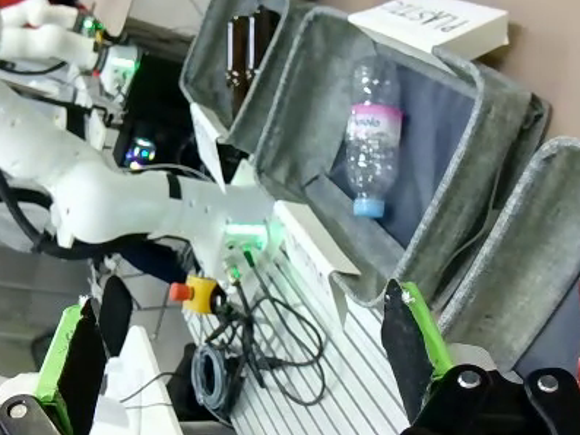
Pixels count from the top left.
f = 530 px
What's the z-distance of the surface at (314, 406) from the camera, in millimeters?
Approx. 751 millimeters.
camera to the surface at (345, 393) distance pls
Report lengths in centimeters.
Approx. 69.7 centimeters.
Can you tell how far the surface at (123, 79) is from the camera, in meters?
Approx. 1.809 meters.
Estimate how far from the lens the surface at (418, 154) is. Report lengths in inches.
Approx. 20.1 inches.
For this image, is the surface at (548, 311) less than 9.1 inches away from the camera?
No.
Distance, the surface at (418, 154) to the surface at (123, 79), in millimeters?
Approx. 1549 millimeters.
